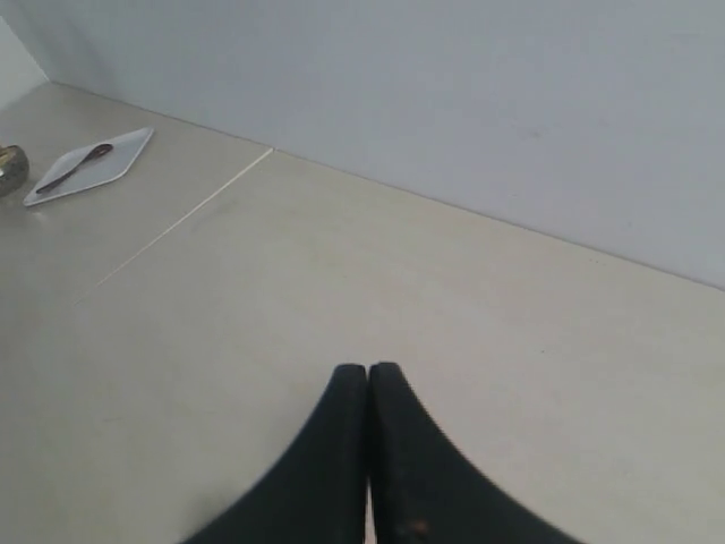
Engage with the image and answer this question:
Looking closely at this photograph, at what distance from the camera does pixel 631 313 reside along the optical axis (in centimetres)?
48.2

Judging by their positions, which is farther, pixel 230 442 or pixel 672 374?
pixel 230 442

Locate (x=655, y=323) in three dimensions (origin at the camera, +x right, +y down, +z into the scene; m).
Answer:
(0.244, 0.061, 0.468)

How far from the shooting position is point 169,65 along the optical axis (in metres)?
1.024

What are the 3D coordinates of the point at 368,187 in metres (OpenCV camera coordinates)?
(0.010, -0.086, 0.762)

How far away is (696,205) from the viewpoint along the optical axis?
1.412 feet

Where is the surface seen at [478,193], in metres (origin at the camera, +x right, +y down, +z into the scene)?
(0.130, -0.063, 0.619)

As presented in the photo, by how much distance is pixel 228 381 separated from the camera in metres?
0.590

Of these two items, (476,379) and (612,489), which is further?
(476,379)

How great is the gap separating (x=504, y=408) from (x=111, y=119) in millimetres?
1211

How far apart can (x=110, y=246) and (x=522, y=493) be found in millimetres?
735

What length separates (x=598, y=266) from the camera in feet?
1.740

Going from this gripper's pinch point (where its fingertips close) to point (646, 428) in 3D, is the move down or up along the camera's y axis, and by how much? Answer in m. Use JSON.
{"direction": "down", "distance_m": 0.096}

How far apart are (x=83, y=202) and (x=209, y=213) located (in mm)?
347

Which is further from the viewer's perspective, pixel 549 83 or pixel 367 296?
pixel 367 296

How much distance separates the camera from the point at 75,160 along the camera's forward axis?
1201 millimetres

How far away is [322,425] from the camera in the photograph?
0.293ft

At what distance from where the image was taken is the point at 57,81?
5.809ft

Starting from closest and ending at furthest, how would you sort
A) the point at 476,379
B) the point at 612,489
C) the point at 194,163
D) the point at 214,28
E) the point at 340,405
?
the point at 340,405, the point at 612,489, the point at 476,379, the point at 214,28, the point at 194,163

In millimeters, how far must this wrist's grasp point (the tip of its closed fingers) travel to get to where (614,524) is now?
335

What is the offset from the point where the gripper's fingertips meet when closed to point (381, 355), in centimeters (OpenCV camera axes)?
(1.7, 6.8, 42.2)

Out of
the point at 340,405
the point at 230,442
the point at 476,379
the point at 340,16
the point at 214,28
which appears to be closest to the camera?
the point at 340,405

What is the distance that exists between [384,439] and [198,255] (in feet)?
2.415

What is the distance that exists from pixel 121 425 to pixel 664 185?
0.566 m

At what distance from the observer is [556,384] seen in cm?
45.7

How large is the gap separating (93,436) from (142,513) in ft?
0.438

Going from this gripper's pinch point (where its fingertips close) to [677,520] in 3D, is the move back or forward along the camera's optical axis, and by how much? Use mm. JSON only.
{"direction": "forward", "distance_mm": 240}
